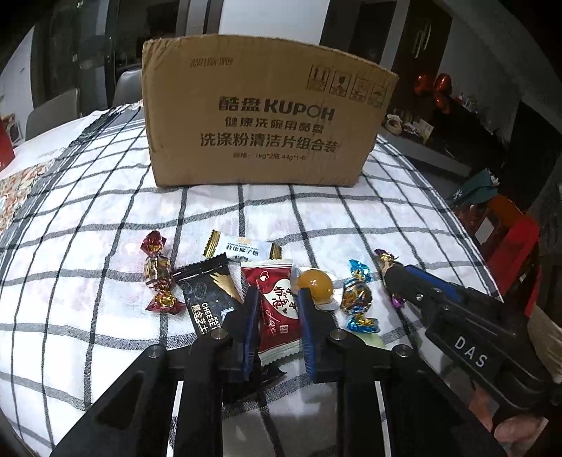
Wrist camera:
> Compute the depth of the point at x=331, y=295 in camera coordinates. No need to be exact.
Roughly 0.15 meters.
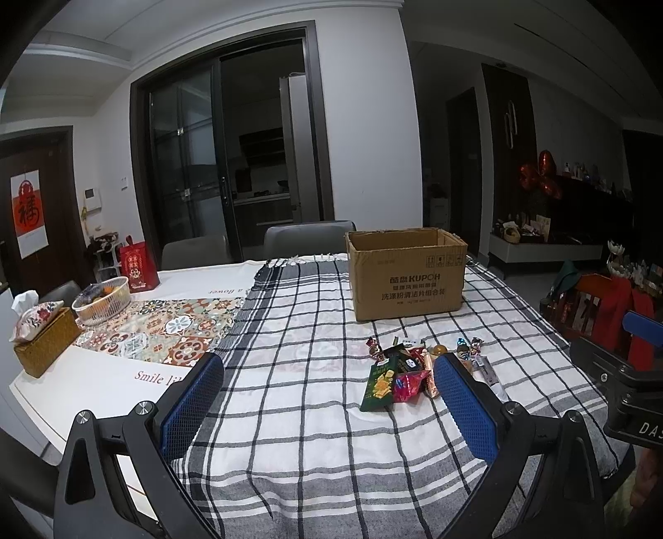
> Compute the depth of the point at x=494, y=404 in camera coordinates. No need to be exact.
Roughly 0.07 meters.
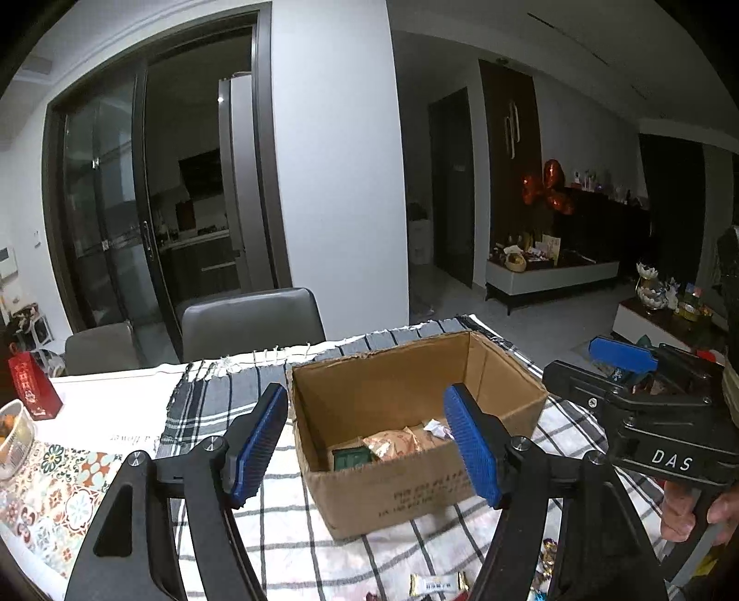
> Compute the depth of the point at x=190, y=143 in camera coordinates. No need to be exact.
Roughly 2.43 meters.
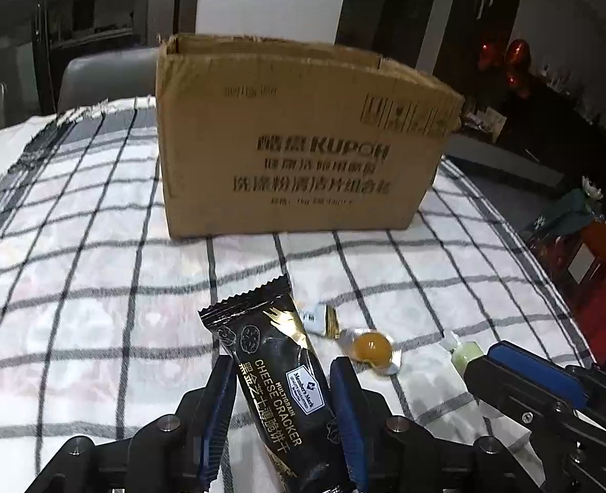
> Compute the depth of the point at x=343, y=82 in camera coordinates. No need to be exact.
Roughly 0.19 meters.
